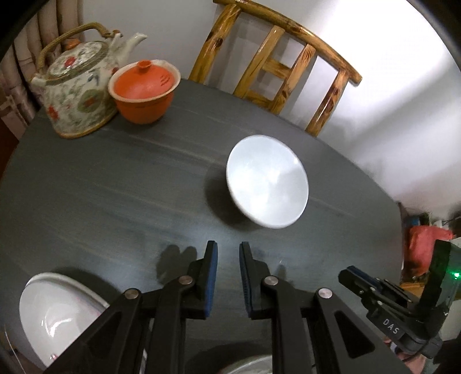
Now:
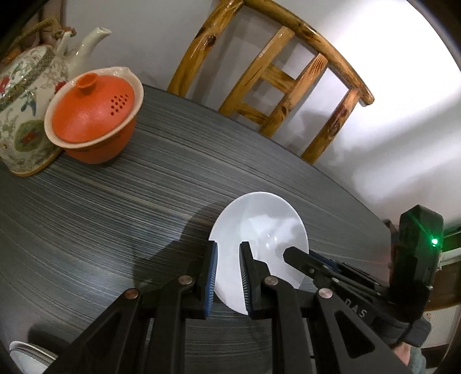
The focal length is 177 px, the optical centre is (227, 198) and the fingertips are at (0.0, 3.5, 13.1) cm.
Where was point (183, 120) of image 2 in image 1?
[205, 99]
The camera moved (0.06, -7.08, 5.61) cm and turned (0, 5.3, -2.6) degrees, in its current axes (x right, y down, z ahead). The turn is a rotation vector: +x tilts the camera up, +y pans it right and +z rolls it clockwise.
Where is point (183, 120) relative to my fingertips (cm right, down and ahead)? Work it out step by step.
Same point in image 1: (205, 99)
Lens distortion: too large to triangulate
Estimated depth ≈ 20.0 cm
Right of the camera ≈ -5.5 cm
Down from the camera ≈ -9.7 cm
Offset = (right, down, depth) - fingertips = (-5.5, -9.7, 20.0) - (0.0, 3.5, 13.1) = (-5.5, -13.2, 6.9) cm
Between the fingers? no
